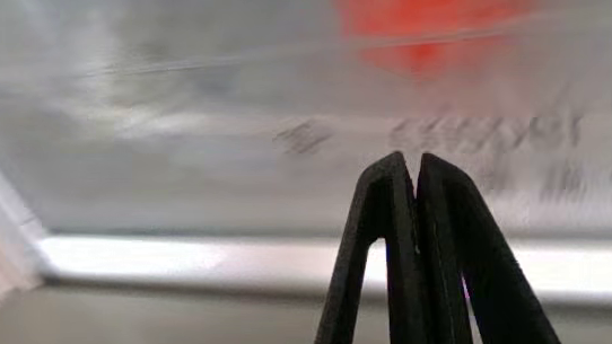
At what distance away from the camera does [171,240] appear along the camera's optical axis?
34.7 cm

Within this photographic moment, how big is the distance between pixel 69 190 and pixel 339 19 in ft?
0.586

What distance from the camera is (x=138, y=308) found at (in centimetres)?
34.2

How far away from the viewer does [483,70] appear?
0.232 m

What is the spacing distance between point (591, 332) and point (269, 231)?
0.443 ft

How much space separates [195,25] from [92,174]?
0.360 ft

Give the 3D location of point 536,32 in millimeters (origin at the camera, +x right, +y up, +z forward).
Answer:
(69, 42, 216)

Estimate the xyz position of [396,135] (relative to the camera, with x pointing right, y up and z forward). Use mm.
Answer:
(33, 13, 260)

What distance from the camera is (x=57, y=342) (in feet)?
1.142

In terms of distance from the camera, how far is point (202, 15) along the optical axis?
0.865 ft

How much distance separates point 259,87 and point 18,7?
10.4 centimetres

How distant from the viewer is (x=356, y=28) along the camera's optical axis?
0.791ft

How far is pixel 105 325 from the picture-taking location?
344mm

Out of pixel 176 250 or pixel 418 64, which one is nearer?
pixel 418 64

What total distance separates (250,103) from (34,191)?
0.145m

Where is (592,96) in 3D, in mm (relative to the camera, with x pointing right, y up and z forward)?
(89, 23, 222)

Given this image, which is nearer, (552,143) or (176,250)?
(552,143)

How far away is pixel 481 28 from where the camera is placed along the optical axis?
0.731ft

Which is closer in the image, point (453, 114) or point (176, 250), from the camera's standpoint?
point (453, 114)

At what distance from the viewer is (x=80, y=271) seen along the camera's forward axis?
1.229 ft

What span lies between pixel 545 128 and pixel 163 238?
0.191 metres
